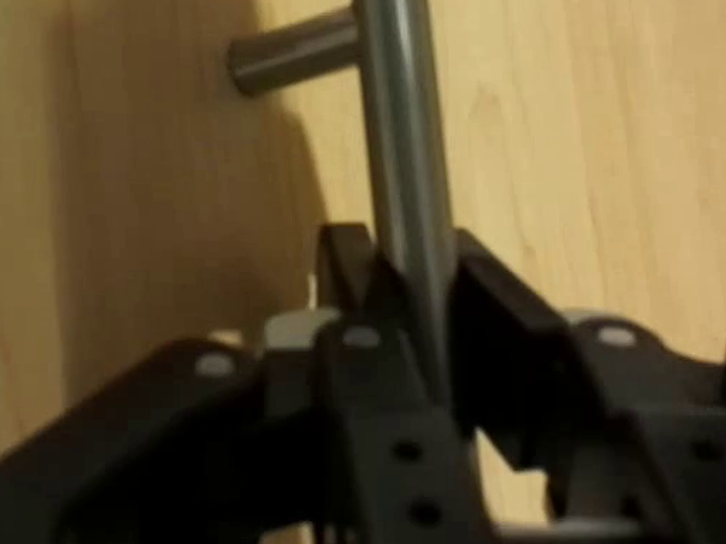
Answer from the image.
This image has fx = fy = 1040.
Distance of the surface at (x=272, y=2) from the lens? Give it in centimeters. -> approx. 19 cm
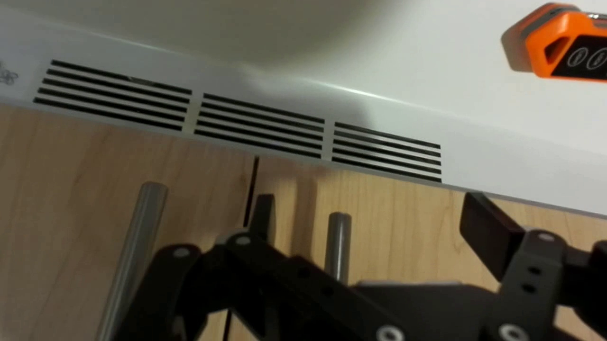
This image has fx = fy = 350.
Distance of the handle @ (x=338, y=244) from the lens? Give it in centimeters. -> approx. 17 cm
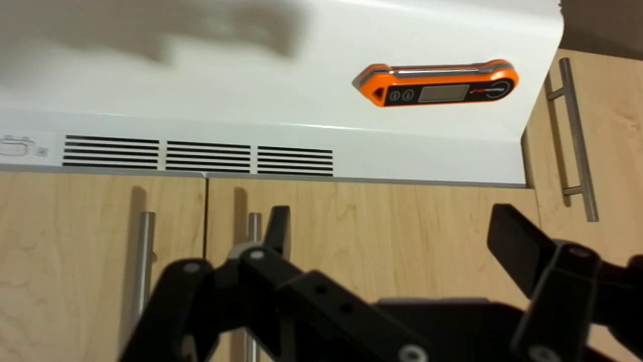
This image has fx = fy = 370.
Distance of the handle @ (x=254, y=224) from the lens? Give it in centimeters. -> approx. 33 cm
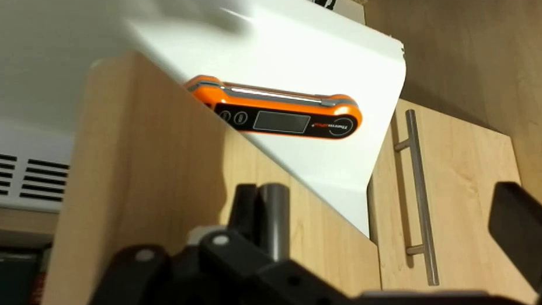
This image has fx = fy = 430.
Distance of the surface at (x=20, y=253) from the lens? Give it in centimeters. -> approx. 37 cm
